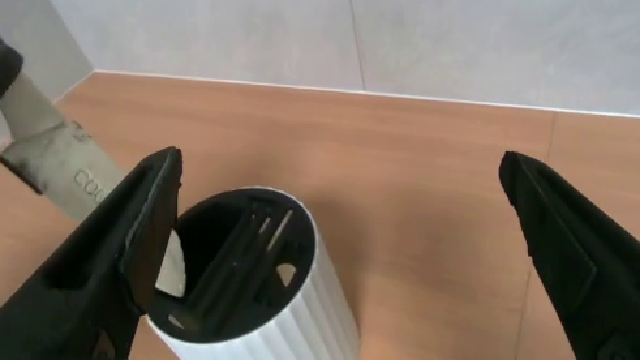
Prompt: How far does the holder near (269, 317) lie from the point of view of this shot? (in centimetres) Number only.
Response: 30.1

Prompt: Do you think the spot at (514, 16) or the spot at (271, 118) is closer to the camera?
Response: spot at (514, 16)

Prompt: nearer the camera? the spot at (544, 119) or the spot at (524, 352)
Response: spot at (524, 352)

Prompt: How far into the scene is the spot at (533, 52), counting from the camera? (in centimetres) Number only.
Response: 61.6

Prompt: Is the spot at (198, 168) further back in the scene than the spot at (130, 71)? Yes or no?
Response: no

